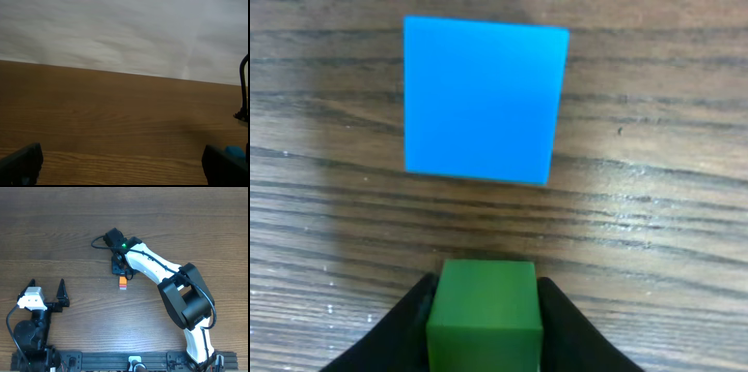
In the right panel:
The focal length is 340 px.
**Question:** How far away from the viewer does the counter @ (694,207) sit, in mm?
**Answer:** 91 millimetres

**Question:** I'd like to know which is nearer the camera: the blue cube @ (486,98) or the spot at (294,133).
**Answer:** The blue cube @ (486,98)

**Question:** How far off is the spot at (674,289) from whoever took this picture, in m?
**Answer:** 0.100 metres

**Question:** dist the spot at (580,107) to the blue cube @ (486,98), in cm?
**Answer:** 3.6 centimetres

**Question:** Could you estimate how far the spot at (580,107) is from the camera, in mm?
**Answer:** 83 millimetres

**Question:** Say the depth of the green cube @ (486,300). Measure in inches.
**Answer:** 3.1 inches

